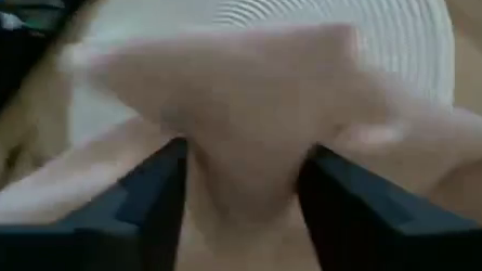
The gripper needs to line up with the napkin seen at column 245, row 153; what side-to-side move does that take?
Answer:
Something like 1 mm to the left.
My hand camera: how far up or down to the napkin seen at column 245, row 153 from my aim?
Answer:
Looks like 3 mm up.
